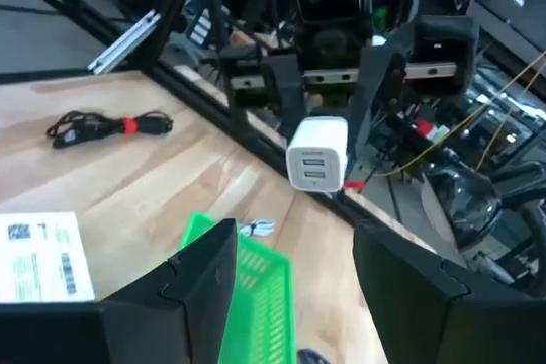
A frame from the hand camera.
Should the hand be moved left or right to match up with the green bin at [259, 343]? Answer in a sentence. The lateral correction needed for the green bin at [259, 343] is to the left.
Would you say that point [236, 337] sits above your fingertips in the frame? No.
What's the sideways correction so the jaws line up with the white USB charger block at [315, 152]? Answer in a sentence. The lateral offset of the white USB charger block at [315, 152] from the gripper fingertips is 0.6 inches to the right.
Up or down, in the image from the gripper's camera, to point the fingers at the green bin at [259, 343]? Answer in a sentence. For the fingers to point right at the green bin at [259, 343], the wrist-cam view says move down.
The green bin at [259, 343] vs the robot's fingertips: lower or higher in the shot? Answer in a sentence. In the shot, the green bin at [259, 343] appears lower than the robot's fingertips.
